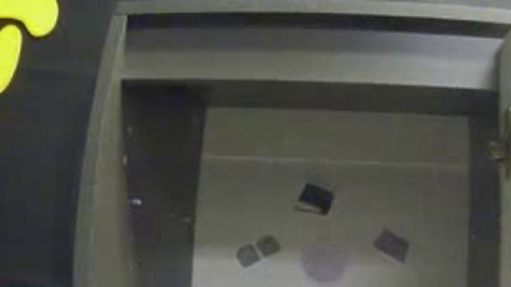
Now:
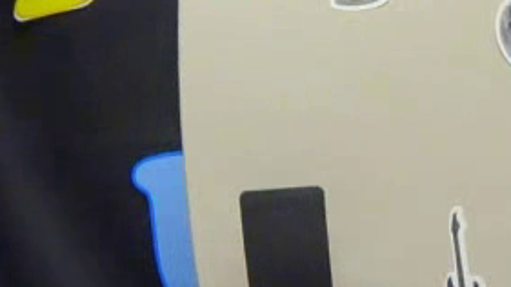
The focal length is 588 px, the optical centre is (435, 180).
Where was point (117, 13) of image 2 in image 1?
out of view
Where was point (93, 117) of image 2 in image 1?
out of view
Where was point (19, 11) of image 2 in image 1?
out of view
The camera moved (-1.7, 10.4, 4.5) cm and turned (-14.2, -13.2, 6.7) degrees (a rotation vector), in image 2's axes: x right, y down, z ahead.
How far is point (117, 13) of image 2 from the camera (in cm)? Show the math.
Match in image 1: out of view, so can't triangulate
Estimated depth: about 72.7 cm
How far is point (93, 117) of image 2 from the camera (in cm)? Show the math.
Match in image 1: out of view, so can't triangulate
Estimated depth: about 73.7 cm
